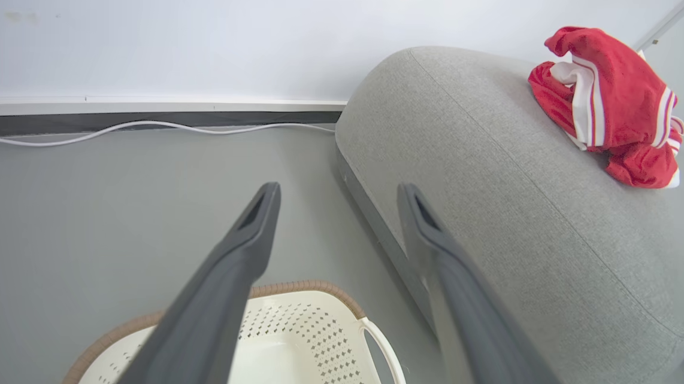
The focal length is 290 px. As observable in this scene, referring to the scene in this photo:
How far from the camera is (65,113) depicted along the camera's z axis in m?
0.44

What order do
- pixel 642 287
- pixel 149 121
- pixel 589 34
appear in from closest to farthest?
pixel 642 287, pixel 589 34, pixel 149 121

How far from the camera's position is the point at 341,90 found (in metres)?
0.68

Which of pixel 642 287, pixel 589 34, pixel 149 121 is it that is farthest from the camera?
pixel 149 121

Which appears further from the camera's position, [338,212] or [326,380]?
[338,212]

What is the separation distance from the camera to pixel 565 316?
0.33 meters

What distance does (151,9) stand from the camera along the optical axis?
0.38 metres

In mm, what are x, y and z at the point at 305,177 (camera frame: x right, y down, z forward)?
(-79, -31, 636)

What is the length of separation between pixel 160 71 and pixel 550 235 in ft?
1.97

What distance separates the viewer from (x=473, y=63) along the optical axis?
1.528 feet

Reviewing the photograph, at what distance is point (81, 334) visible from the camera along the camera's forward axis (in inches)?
13.08

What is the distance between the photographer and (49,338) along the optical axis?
31.4 cm

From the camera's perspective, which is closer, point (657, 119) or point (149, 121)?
point (657, 119)

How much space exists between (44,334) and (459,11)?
2.789 ft

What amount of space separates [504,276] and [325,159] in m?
0.44

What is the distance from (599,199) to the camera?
1.156 feet

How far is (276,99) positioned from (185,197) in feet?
0.92

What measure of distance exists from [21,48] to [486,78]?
2.121 feet

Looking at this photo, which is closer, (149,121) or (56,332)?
(56,332)

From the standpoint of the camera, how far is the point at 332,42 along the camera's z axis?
0.56 m

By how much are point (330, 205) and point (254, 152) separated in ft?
0.64

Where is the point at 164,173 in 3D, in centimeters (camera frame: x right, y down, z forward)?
(-30.8, -3.2, 49.7)

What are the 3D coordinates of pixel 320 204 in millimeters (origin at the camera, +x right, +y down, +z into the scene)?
(-45, 26, 612)
